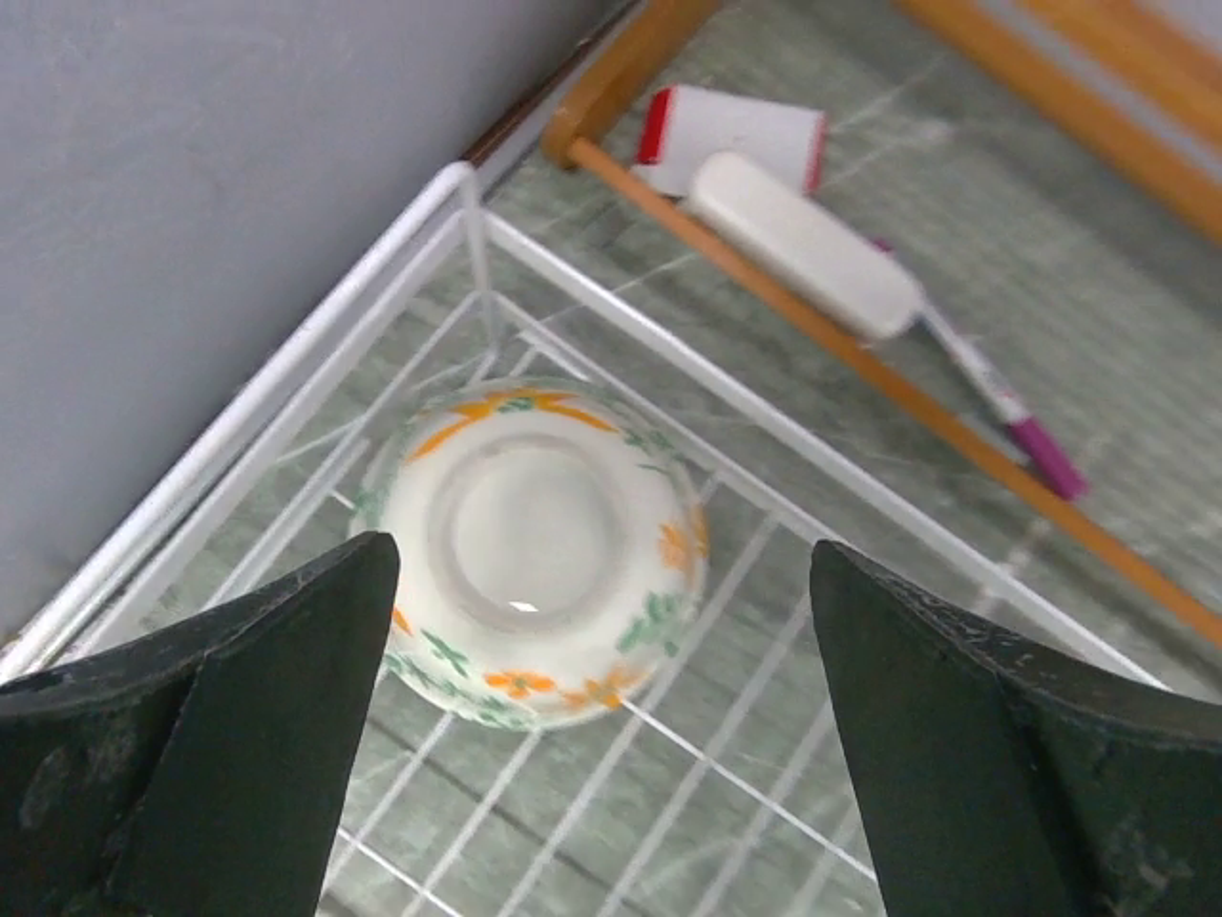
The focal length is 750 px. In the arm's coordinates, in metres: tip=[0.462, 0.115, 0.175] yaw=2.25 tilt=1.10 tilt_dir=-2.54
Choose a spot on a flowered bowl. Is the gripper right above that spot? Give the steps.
Flowered bowl: pixel (541, 511)
Where the gripper would land: (585, 580)
Error right in the image ~ -0.013 m
Error up in the image ~ 0.019 m
Image right, in the arm's axes = (cos(yaw), sin(yaw)) = (cos(2.25), sin(2.25)) = (-0.628, 0.778)
Image up, in the arm's axes = (-sin(yaw), cos(yaw)) = (-0.778, -0.628)
Move = error right * image right + error up * image up = -0.013 * (-0.628, 0.778) + 0.019 * (-0.778, -0.628) = (-0.007, -0.022) m
Target = tip + move = (0.462, 0.115) + (-0.007, -0.022) = (0.455, 0.093) m
Distance to move = sqrt((-0.007)**2 + (-0.022)**2) = 0.023 m
Lined up (within 0.02 m)? 0.023 >= 0.02, so no
